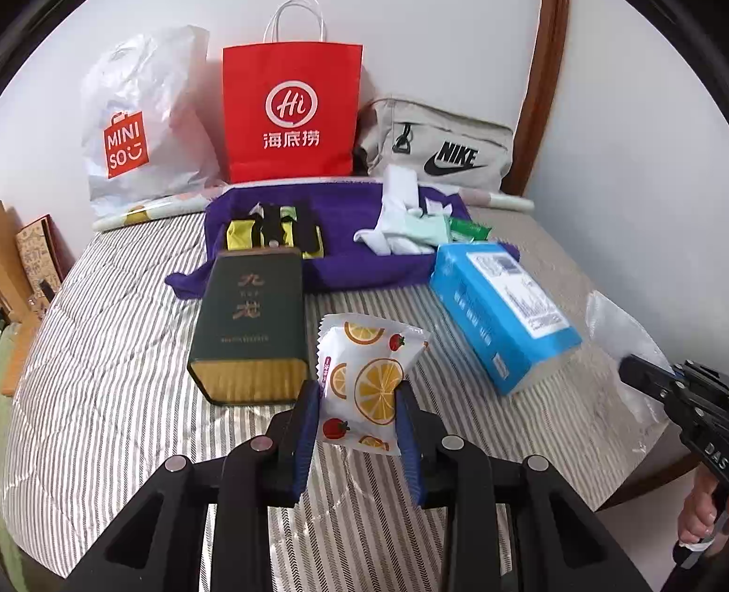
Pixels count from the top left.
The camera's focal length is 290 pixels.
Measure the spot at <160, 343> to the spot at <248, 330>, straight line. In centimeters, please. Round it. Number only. 13
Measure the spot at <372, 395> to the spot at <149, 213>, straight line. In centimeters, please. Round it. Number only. 46
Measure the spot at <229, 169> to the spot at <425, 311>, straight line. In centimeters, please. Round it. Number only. 41
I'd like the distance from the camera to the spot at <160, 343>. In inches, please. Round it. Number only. 9
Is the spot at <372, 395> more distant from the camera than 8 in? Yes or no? no
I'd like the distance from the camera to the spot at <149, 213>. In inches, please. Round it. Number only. 14
